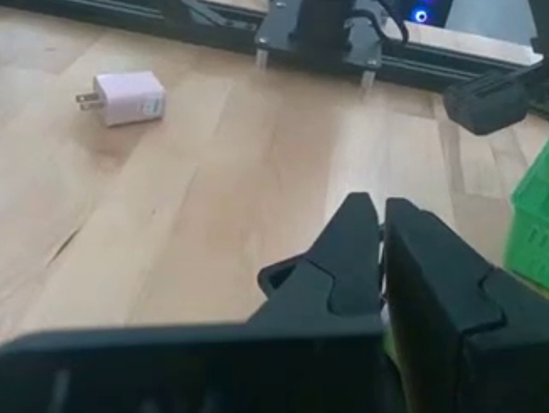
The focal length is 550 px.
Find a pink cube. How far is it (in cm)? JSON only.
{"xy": [122, 98], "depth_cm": 40.4}
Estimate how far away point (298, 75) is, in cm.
53.9
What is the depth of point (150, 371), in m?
0.034
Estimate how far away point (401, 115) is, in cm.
51.0
